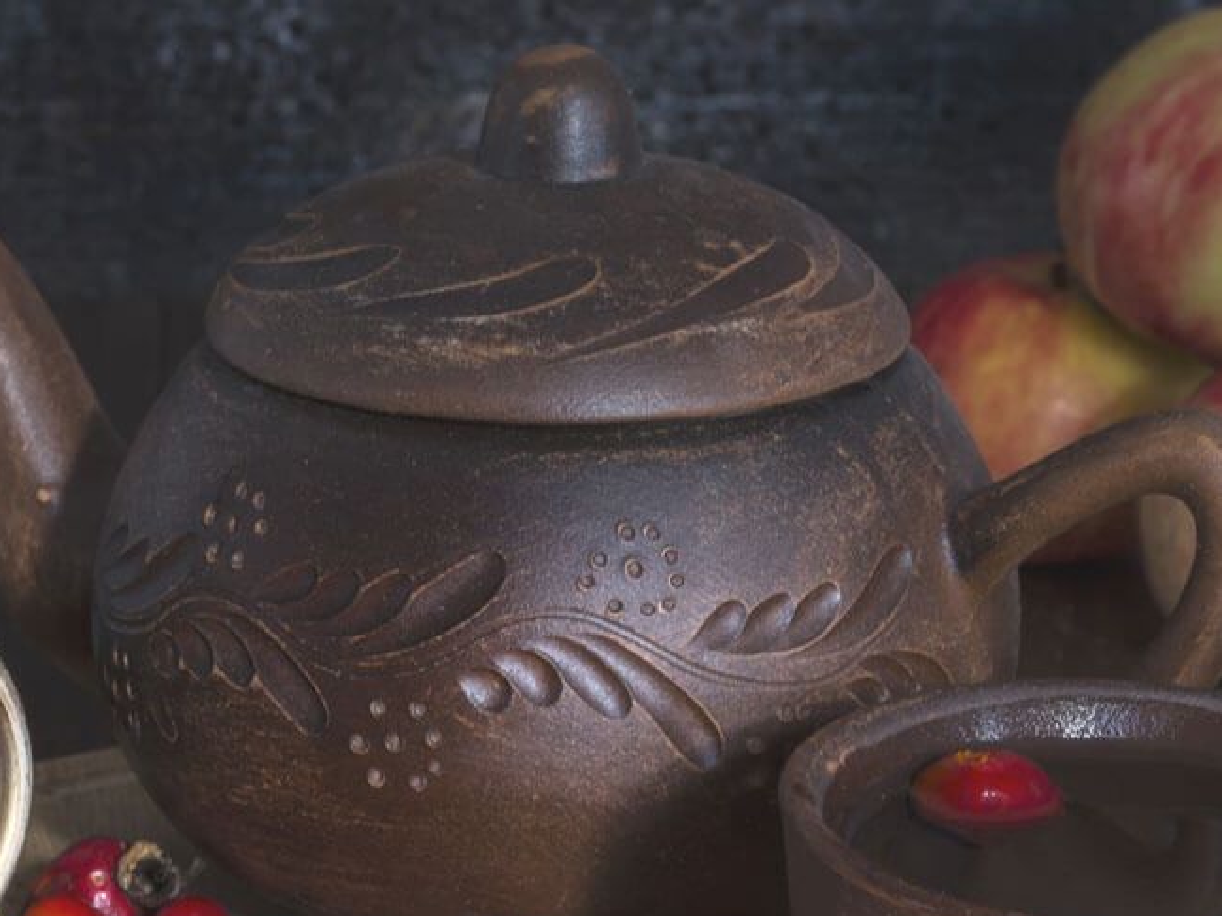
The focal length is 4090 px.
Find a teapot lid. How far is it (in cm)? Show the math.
Position in the image: (558, 278)
Opposite edges: (220, 278), (886, 278)
Size in the image = 886 - 220 = 666 px
Actual size ≈ 10.8 cm
Distance = focal length · actual size / size in the image = 4090 · 10.8 / 666 = 66.3 cm
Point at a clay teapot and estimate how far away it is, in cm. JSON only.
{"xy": [529, 531], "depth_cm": 64.9}
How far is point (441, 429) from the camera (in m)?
0.657
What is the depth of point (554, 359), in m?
0.645
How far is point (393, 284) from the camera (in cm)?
66.2
